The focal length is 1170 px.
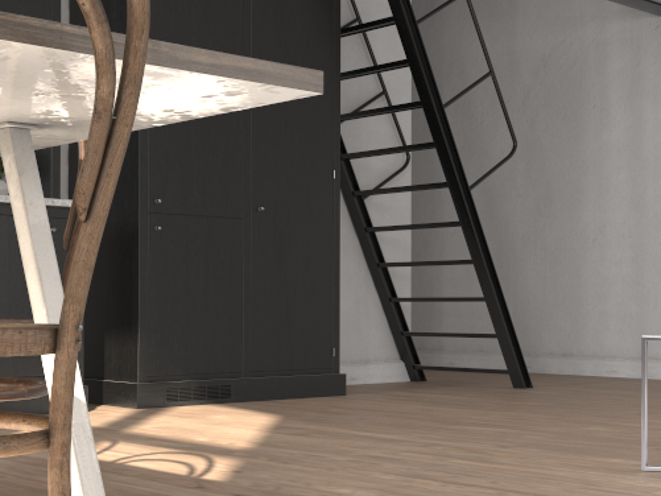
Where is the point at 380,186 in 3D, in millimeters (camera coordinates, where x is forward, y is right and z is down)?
(7445, 308, -382)

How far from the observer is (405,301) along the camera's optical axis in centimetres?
735

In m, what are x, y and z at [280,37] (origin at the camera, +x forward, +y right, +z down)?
(6.11, -0.26, -1.09)

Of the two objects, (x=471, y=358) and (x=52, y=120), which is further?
(x=471, y=358)

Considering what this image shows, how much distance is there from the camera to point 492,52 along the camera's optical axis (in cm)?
923

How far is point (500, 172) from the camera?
9.13m

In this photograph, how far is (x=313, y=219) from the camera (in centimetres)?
624

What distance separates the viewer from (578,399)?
6.28m

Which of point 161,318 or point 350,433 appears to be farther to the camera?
point 161,318

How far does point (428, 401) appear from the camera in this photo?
5.98 meters

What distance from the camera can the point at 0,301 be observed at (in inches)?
192

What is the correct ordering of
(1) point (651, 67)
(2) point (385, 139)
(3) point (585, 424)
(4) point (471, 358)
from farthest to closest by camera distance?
(4) point (471, 358)
(1) point (651, 67)
(2) point (385, 139)
(3) point (585, 424)

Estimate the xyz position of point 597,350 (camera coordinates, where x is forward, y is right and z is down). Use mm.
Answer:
(8494, 1865, 727)

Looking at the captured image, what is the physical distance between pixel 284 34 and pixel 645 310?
353cm

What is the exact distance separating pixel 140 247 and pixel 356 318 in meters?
2.24

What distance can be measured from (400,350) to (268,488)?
4.59 m

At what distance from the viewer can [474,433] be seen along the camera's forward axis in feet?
14.7

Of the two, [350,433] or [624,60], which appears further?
[624,60]

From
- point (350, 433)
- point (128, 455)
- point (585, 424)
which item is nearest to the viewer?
point (128, 455)

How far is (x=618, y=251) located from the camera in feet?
27.6

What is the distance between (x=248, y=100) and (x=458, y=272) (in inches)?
310

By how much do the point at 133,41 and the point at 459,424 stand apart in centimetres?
380

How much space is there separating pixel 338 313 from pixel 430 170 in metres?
3.48
